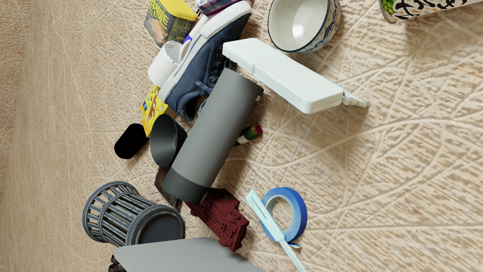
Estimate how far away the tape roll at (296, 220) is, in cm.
58.5
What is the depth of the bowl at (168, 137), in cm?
82.0
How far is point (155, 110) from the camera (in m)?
0.863
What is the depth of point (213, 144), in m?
0.588
